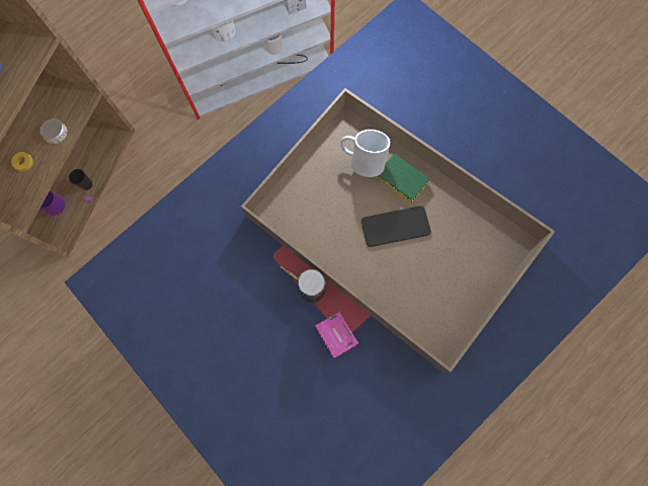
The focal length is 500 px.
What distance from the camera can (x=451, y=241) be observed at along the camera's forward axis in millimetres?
1236

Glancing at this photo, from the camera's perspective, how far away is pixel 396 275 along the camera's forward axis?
3.986 feet

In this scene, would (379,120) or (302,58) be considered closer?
(379,120)

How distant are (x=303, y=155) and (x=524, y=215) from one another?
1.808ft

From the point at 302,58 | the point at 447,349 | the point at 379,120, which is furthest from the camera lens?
the point at 302,58

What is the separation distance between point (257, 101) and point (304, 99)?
848 millimetres

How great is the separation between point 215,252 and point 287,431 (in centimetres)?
45.7

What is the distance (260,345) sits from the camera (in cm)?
117.7

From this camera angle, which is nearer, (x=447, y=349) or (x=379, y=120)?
(x=447, y=349)

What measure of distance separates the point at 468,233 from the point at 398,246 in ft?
0.564

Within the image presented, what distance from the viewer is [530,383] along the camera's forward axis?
6.013 ft

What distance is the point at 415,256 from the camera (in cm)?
122.7

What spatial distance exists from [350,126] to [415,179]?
0.226 metres

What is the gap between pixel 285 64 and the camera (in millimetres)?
2156

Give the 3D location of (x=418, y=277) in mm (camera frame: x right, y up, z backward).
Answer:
(225, -83, -1213)

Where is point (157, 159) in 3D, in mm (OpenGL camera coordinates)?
(-699, 351, -2062)

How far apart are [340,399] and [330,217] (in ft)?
1.426

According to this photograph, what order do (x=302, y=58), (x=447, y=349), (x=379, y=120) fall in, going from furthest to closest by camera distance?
(x=302, y=58), (x=379, y=120), (x=447, y=349)

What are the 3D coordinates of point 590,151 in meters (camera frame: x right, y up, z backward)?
(0.664, 0.229, -1.296)

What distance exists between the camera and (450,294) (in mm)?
1203

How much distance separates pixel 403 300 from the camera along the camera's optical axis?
120.0 cm

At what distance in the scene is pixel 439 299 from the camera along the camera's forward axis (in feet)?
3.938
